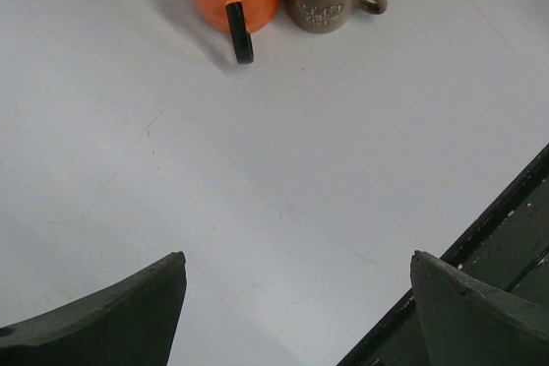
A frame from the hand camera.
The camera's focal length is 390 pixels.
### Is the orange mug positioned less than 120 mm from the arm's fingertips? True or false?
False

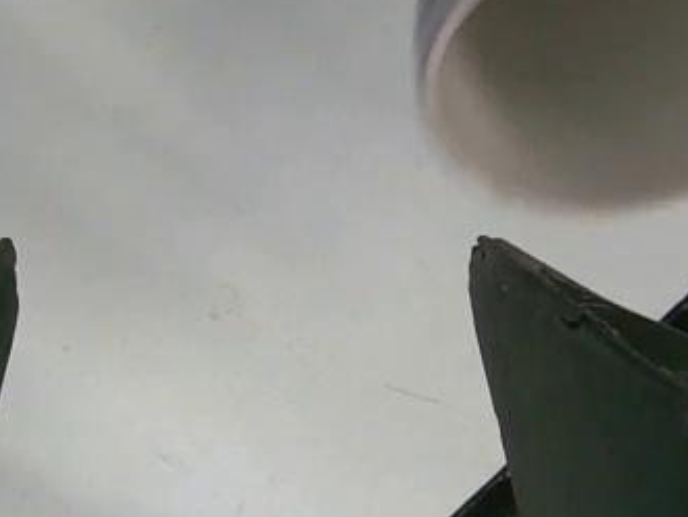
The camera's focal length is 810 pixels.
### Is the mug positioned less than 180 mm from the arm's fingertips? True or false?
True

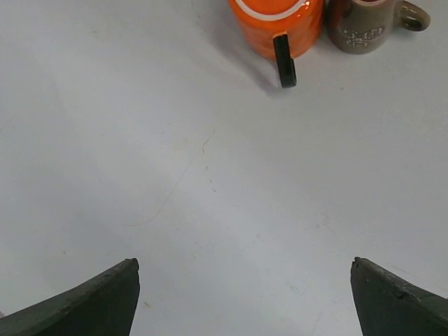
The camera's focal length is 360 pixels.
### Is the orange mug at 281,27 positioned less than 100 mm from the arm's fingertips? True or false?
False

